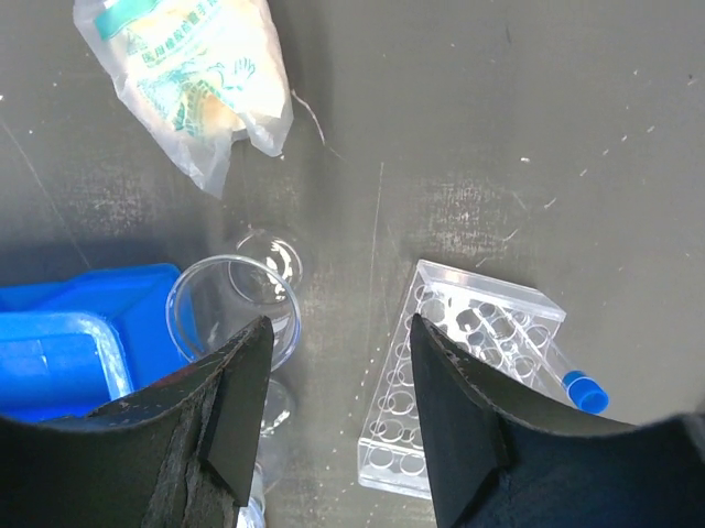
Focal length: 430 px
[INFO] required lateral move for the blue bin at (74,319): Left.
